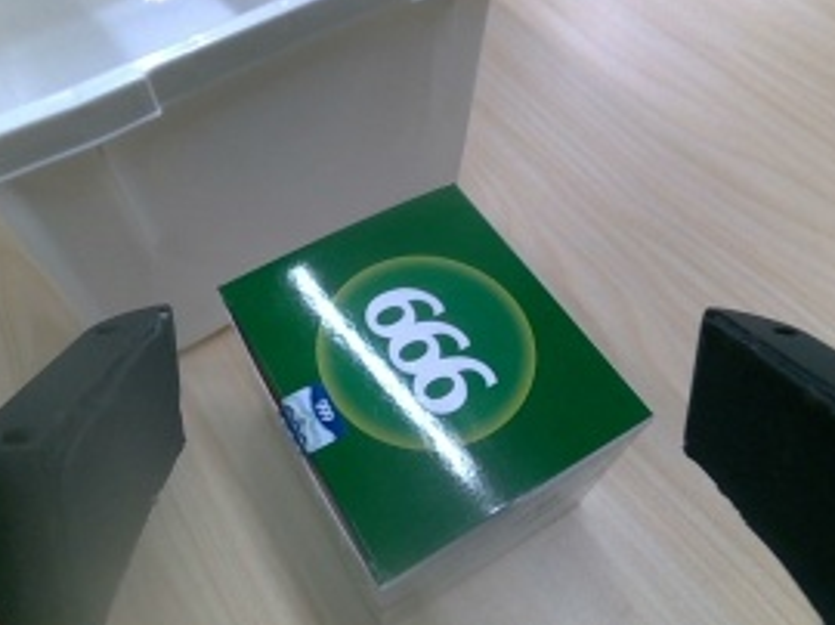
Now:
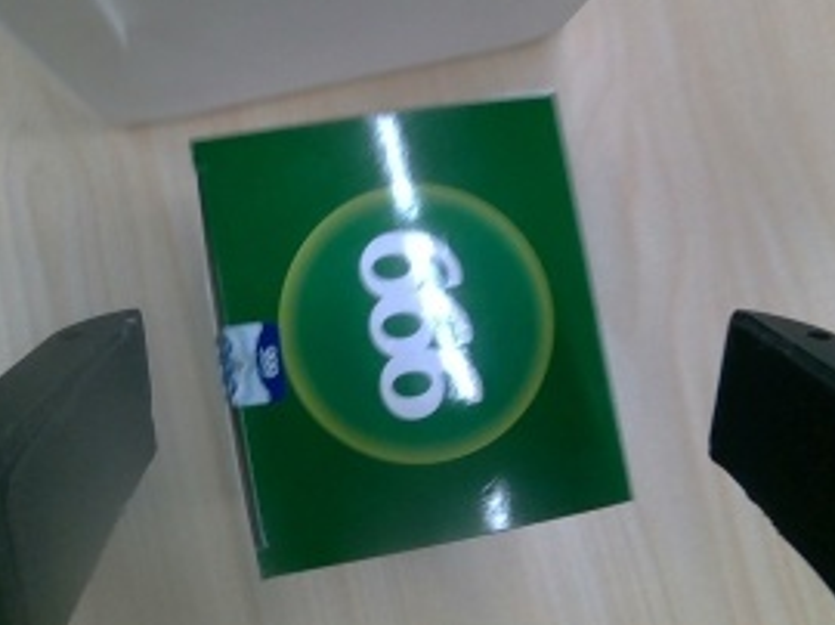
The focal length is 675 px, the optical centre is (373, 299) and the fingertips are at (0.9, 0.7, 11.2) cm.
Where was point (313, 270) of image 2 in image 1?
[334, 336]
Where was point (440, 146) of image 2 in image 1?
[394, 232]
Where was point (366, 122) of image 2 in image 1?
[336, 235]
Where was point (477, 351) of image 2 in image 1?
[477, 349]
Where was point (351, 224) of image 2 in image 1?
[350, 297]
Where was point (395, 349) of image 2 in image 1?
[417, 368]
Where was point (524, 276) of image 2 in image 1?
[489, 294]
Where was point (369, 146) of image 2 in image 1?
[344, 248]
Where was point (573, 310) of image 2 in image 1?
[536, 301]
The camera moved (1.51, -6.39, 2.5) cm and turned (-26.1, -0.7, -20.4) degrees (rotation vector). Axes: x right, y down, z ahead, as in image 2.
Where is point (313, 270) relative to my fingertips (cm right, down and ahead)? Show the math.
In image 1: (334, 336)
Lens distortion: small
Corrected for the turn = (334, 336) rotated by (26.1, 0.7, 20.4) degrees = (386, 4)
Shift in y = 4 - 270 = -266 px
Pixels from centre = 4 - 299 = -295 px
Depth = (focal length * move down - pixels from centre * move ahead) / shift = (675 * (-6.39) - (-295) * 2.5) / (-266) = (-4313.25 - (-737.5)) / (-266) = -3575.75 / (-266) = 13.4 cm
Right of the camera = (x - centre x) * depth / focal length = (313 - 373) * 13.4 / 675 = -1.2 cm
Down from the camera = (y - centre y) * depth / focal length = (270 - 299) * 13.4 / 675 = -0.6 cm
Offset = (right, down, depth) - fingertips = (-1.2, -0.6, 13.4) - (0.9, 0.7, 11.2) = (-2.1, -1.3, 2.2) cm
Between the fingers? no
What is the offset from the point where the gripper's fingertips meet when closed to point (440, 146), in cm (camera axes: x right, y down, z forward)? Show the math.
In image 1: (394, 232)
Lens distortion: small
Corrected for the turn = (394, 232) rotated by (26.1, 0.7, 20.4) degrees = (493, -95)
Shift in y = -95 - 146 = -241 px
Pixels from centre = -95 - 299 = -394 px
Depth = (focal length * move down - pixels from centre * move ahead) / shift = (675 * (-6.39) - (-394) * 2.5) / (-241) = (-4313.25 - (-985)) / (-241) = -3328.25 / (-241) = 13.8 cm
Right of the camera = (x - centre x) * depth / focal length = (440 - 373) * 13.8 / 675 = 1.4 cm
Down from the camera = (y - centre y) * depth / focal length = (146 - 299) * 13.8 / 675 = -3.1 cm
Offset = (right, down, depth) - fingertips = (1.4, -3.1, 13.8) - (0.9, 0.7, 11.2) = (0.5, -3.8, 2.6) cm
Between the fingers? no
